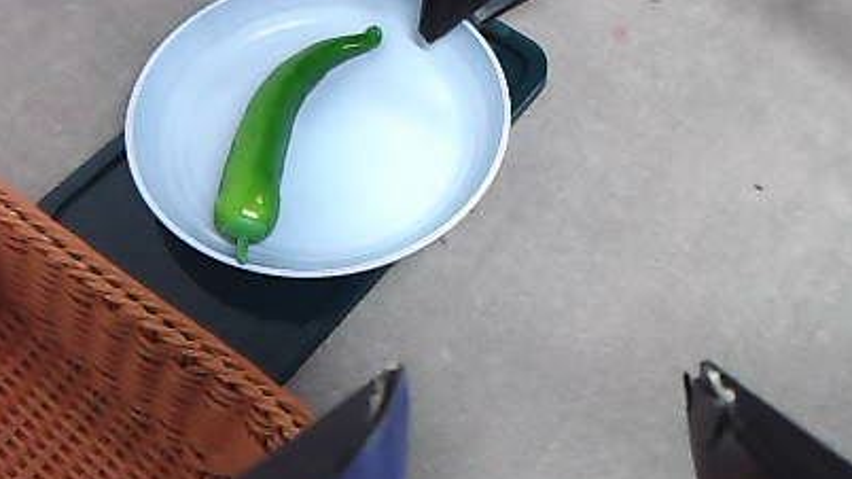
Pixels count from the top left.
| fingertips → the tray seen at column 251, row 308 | 14.9 inches. |
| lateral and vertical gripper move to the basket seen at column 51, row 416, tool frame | 8.8 inches to the left and 6.7 inches down. |
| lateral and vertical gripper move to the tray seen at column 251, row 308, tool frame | 5.9 inches to the left and 5.7 inches down. |
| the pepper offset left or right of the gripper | 5.7 inches to the left. |
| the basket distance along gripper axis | 10.2 inches. |
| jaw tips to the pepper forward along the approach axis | 15.2 inches. |
